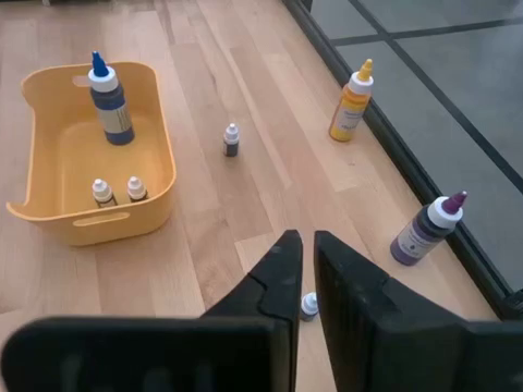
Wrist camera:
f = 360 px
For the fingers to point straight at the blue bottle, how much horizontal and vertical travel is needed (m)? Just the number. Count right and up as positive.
(-0.184, 0.020)
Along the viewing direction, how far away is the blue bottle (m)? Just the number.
0.384
